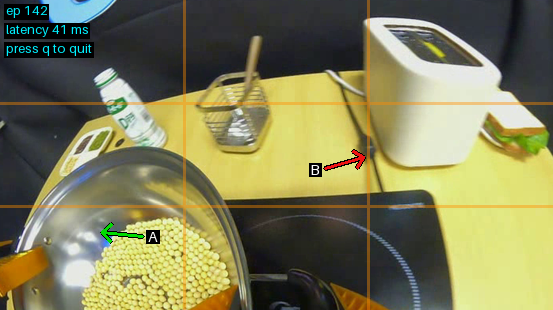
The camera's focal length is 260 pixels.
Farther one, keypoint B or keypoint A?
keypoint B
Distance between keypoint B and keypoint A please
0.34 metres
